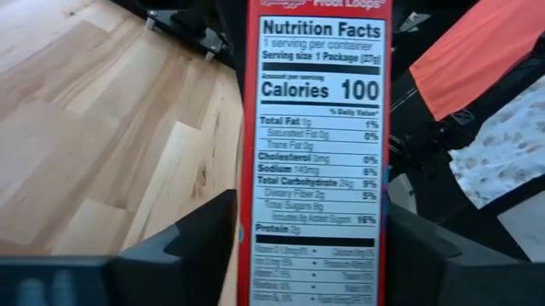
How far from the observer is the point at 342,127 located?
78mm

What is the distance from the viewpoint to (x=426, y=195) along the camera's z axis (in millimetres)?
2439

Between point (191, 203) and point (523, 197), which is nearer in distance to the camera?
point (191, 203)

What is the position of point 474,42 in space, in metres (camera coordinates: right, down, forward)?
(1.954, -1.097, 2.659)

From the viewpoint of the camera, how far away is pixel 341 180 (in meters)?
0.079

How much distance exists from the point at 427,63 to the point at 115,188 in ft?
11.651

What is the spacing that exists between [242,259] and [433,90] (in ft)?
10.965

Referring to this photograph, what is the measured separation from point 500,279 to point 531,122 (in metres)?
2.649

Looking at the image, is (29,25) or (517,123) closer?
(29,25)

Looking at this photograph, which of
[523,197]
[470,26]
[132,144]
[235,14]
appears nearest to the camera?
[235,14]

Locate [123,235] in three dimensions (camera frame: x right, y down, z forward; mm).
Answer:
(-131, 70, 239)

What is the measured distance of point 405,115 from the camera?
123.89 inches

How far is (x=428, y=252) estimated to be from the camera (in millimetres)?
64

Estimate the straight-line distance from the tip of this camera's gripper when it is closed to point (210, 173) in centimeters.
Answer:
24.4

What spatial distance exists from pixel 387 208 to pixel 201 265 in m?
0.055

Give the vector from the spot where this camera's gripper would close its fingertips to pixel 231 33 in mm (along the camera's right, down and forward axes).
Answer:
(-28, -68, 2)

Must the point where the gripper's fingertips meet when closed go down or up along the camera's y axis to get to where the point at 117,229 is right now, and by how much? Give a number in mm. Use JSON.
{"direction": "down", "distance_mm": 46}

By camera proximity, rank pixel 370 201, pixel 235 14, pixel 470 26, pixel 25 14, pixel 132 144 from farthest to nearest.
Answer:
pixel 470 26 → pixel 25 14 → pixel 132 144 → pixel 235 14 → pixel 370 201

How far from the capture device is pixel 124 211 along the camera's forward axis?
25.3cm

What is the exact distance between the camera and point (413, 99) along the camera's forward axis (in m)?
3.152

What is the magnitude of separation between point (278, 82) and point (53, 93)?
0.313 metres

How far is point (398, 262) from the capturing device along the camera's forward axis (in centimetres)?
7.7

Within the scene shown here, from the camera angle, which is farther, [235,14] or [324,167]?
[235,14]

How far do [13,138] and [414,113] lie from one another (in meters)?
3.352

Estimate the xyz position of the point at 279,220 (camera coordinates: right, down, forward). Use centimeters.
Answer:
(0.2, 1.9, 7.9)

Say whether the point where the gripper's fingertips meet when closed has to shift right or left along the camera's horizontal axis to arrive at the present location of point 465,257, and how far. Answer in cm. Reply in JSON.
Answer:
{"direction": "right", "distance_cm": 3.1}

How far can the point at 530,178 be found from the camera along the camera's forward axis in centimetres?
169.3
